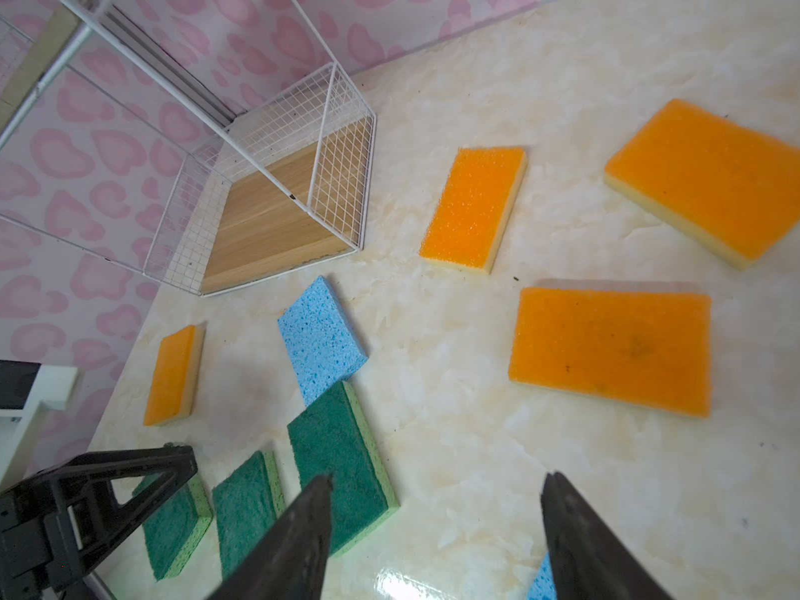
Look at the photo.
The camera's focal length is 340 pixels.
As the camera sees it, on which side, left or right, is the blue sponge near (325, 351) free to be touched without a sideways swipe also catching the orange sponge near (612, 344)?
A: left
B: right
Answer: A
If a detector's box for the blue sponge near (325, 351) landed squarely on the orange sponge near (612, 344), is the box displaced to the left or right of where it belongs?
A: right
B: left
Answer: A
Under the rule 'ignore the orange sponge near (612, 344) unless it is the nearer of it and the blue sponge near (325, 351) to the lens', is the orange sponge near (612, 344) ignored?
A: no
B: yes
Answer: A
